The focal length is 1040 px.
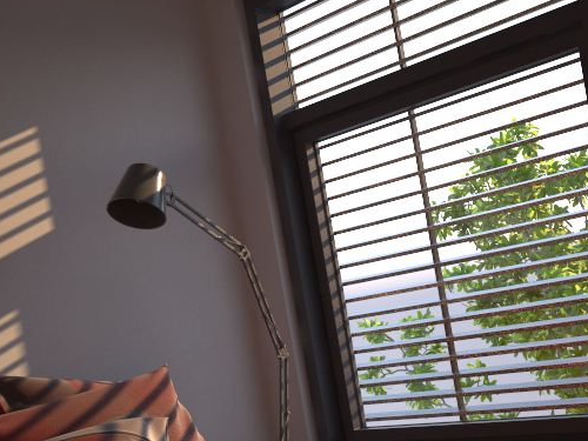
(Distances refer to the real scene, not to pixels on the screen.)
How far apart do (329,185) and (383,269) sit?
0.43 metres

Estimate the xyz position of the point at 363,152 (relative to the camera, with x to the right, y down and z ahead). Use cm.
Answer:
(27, -26, 409)

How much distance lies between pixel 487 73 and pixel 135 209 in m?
1.27

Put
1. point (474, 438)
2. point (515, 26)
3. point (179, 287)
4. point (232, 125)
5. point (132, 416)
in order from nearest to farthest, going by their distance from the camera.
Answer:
point (132, 416) → point (515, 26) → point (474, 438) → point (179, 287) → point (232, 125)

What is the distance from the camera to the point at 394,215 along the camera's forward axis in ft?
13.1

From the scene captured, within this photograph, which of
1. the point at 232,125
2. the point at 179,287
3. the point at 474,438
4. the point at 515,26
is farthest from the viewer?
the point at 232,125

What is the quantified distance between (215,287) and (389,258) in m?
0.73

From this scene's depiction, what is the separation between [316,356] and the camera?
4.18 metres

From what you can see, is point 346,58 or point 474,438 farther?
point 346,58

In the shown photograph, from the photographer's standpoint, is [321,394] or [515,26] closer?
[515,26]

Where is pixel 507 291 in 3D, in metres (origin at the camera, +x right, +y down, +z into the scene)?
(0.75, 0.25, 3.63)

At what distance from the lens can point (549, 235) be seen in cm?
350

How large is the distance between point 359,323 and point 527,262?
84 cm

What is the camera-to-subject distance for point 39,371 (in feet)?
11.9

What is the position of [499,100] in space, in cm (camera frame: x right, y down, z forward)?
(71, -41, 363)

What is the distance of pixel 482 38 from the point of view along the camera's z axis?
359 centimetres

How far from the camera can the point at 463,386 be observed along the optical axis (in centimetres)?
379

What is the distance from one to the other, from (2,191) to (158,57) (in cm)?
93

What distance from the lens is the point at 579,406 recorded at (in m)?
3.44

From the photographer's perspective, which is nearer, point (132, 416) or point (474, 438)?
point (132, 416)

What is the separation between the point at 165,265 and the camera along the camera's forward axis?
4070mm

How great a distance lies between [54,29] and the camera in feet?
12.9

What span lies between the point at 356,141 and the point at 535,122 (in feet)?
2.68
